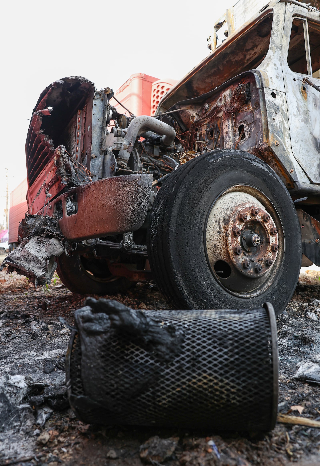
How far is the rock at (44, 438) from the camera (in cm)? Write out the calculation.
Edges: (48, 432), (38, 443)
Actual size ≈ 4.4 cm
Size in pixels = √((48 - 38)² + (443 - 432)²) = 15 px
Focal length ≈ 310 px
Depth = focal length · actual size / size in pixels = 310 · 4.4 / 15 = 90.9 cm
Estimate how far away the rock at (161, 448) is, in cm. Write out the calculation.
Edges: (139, 450), (174, 450)
Actual size ≈ 10.1 cm
Size in pixels = 174 - 139 = 35 px
Depth = focal length · actual size / size in pixels = 310 · 10.1 / 35 = 89.5 cm
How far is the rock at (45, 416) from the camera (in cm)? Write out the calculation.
Edges: (48, 407), (36, 423)
Actual size ≈ 7.3 cm
Size in pixels = √((48 - 36)² + (423 - 407)²) = 20 px
Depth = focal length · actual size / size in pixels = 310 · 7.3 / 20 = 113.2 cm
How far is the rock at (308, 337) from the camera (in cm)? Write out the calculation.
Edges: (300, 336), (316, 336)
Actual size ≈ 9.4 cm
Size in pixels = 316 - 300 = 16 px
Depth = focal length · actual size / size in pixels = 310 · 9.4 / 16 = 182.1 cm
